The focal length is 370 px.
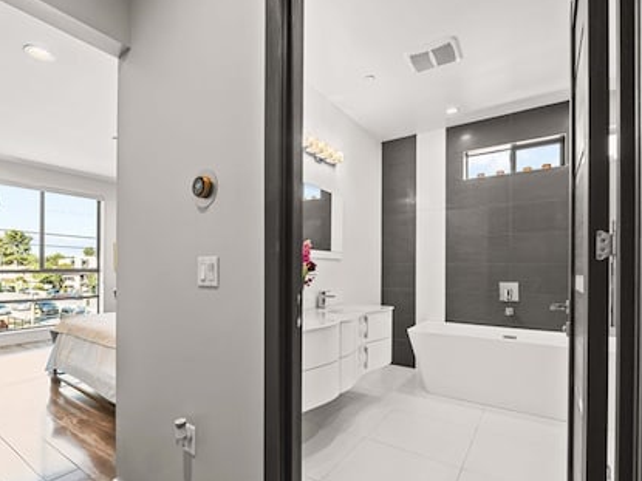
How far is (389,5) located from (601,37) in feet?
5.62

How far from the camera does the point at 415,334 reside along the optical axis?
135 inches

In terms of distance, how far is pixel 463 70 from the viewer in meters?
3.14

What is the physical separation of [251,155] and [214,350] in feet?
2.36

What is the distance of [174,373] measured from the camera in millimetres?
1421

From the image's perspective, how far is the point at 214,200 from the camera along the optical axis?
4.46 feet

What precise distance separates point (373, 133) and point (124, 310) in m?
3.49

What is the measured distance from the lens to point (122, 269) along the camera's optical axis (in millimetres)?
1682

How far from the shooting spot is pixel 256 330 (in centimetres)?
122

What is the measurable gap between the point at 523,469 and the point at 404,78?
2.90 metres

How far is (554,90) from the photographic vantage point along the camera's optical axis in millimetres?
3544

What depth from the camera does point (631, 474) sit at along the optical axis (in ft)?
1.91

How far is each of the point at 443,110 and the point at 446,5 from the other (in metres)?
1.55

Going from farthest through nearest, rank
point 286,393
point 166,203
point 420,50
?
1. point 420,50
2. point 166,203
3. point 286,393

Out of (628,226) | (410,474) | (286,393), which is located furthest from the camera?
(410,474)

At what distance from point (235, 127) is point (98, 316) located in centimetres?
329

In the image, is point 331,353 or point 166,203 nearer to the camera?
point 166,203

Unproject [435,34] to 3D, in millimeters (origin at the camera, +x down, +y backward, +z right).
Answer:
(-1356, -2656, 746)

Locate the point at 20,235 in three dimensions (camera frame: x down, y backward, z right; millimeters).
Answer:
(-52, -5205, -4548)

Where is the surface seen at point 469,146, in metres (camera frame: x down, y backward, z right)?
(-0.98, -4.19, 1.57)

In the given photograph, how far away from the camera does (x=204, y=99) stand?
1420mm

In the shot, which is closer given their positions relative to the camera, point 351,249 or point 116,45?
point 116,45

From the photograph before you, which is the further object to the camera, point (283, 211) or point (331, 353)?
point (331, 353)
